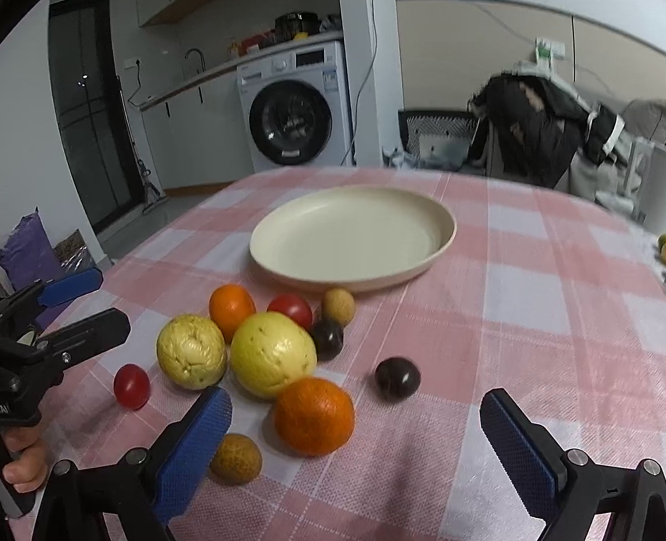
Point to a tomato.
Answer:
(291,310)

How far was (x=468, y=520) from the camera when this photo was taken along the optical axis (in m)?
0.096

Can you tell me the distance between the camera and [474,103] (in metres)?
1.026

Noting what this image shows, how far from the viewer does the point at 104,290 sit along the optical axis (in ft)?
1.063

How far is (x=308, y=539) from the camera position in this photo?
10.1 centimetres

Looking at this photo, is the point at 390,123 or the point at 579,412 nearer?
the point at 579,412

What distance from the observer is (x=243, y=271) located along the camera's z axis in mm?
300

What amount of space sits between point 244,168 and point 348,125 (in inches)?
33.95

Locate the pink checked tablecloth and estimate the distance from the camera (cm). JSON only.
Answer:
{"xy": [516, 342], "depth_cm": 17.9}

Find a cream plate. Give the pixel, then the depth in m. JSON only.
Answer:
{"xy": [351, 239], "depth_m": 0.311}

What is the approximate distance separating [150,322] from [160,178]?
269.3 cm

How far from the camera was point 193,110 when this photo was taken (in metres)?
1.816

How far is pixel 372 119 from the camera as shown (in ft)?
4.678

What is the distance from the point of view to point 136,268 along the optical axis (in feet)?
1.165

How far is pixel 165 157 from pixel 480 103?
234.3 centimetres

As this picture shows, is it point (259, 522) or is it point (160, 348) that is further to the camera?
point (160, 348)

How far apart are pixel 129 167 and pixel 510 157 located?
106.57 inches

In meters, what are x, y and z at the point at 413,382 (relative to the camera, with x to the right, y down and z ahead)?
(0.044, 0.060, 0.155)

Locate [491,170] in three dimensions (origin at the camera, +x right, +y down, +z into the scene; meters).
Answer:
(0.597, -0.403, 1.025)
